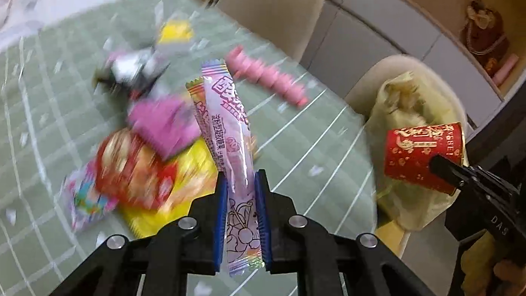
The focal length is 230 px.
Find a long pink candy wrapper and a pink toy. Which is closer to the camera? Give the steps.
Long pink candy wrapper: at (230, 127), depth ≈ 11.8 cm
Pink toy: at (242, 66), depth ≈ 34.8 cm
Compare the depths: 11.8 < 34.8
Answer: long pink candy wrapper
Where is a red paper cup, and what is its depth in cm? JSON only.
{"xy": [409, 147], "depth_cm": 17.6}
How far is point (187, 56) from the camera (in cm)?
36.8
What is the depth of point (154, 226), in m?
0.189
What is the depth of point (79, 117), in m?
0.251
